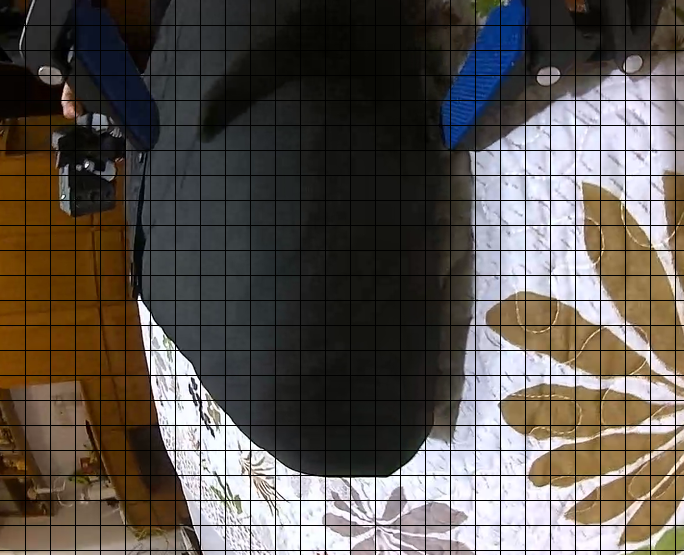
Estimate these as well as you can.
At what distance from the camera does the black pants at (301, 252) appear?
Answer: 11.5 cm
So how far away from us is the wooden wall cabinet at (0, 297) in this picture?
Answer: 106.6 cm
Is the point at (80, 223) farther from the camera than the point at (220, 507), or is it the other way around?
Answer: the point at (80, 223)
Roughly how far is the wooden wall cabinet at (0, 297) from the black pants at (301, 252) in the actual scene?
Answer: 186.1 cm
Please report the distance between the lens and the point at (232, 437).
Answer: 34.8 cm
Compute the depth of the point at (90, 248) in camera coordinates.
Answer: 137.6 cm
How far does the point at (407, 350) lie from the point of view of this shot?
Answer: 13.4 cm
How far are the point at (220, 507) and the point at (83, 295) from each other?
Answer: 140.5 cm
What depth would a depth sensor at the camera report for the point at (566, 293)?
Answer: 11.9 cm
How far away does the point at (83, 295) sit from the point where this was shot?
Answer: 136.1 cm
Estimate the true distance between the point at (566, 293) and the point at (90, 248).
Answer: 181.5 cm
